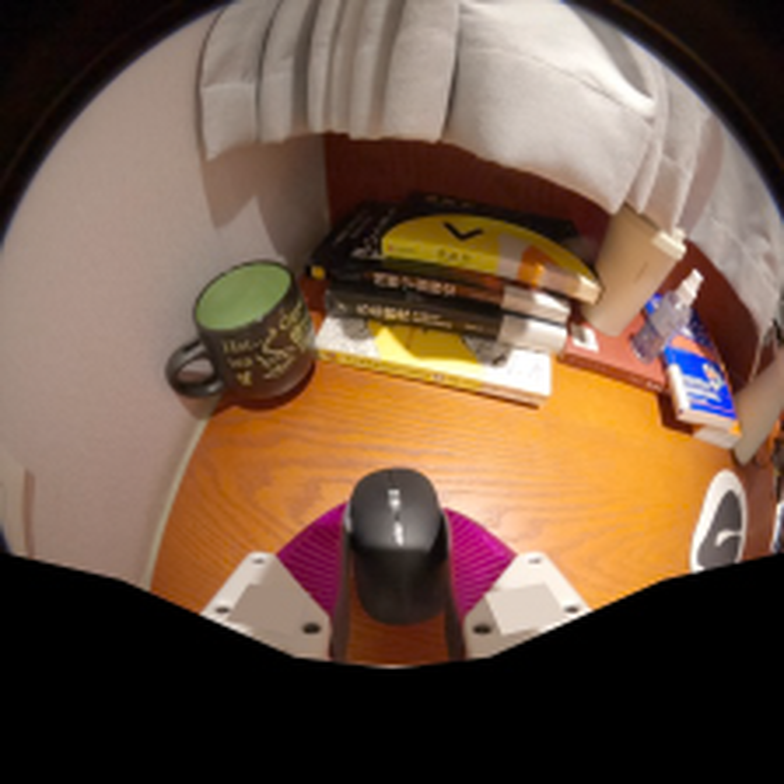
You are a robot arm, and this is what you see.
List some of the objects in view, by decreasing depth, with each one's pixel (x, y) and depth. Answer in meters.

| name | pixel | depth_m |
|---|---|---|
| book | [414, 204] | 0.296 |
| book | [358, 243] | 0.274 |
| book | [586, 348] | 0.272 |
| book | [341, 299] | 0.262 |
| book | [425, 355] | 0.259 |
| book | [488, 239] | 0.248 |
| book | [544, 306] | 0.230 |
| black mug | [257, 327] | 0.180 |

